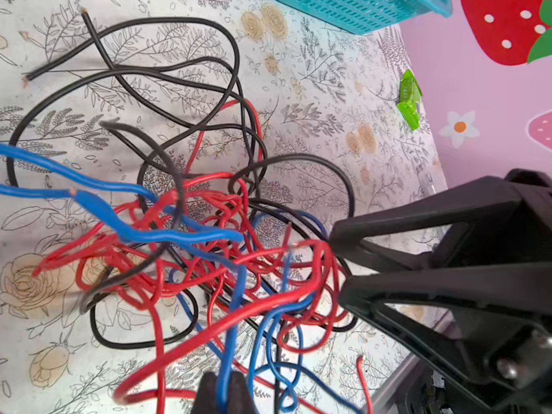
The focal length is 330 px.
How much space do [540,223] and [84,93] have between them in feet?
0.773

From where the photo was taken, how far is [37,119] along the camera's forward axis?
6.41 inches

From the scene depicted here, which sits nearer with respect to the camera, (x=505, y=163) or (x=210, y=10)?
(x=210, y=10)

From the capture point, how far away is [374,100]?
0.477 meters

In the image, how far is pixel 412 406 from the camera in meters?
0.365

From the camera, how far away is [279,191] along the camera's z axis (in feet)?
0.974

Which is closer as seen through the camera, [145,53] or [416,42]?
[145,53]

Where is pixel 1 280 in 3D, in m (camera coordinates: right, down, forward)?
(-0.130, 0.033, 0.141)

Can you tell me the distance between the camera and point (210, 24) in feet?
0.886

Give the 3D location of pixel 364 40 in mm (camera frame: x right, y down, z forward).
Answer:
(120, -223, 494)

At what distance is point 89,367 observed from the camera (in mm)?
163

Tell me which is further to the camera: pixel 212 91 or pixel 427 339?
pixel 212 91

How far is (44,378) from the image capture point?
147 millimetres

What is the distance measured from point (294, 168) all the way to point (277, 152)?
2.4 cm

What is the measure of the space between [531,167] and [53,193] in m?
0.674

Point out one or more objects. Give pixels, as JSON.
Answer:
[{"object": "thin blue cable", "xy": [231, 339]}]

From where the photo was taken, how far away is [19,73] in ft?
0.523

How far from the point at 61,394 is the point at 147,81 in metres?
0.180
